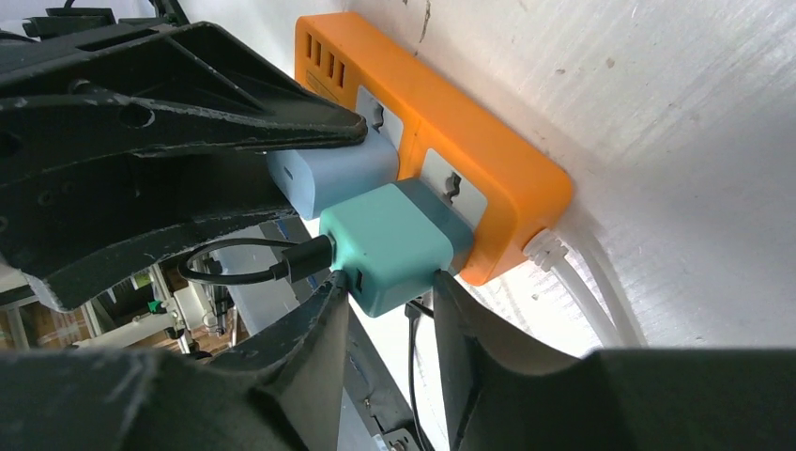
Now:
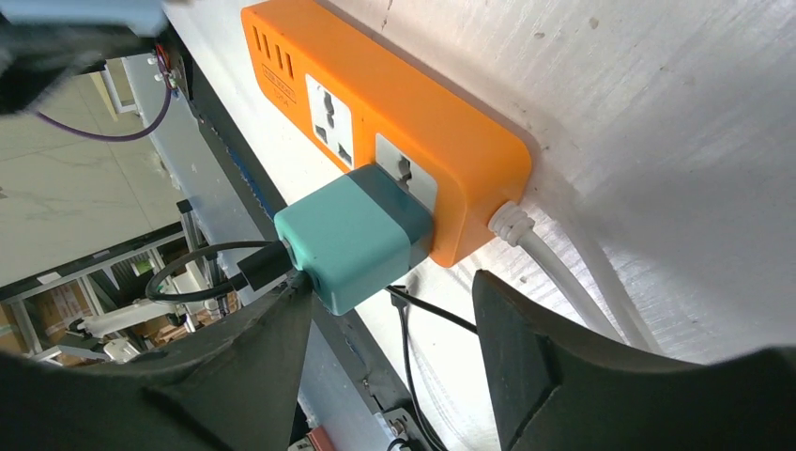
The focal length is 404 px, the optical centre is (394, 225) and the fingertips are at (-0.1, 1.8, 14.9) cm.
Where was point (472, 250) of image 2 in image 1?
[503, 271]
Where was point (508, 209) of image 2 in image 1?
[546, 236]
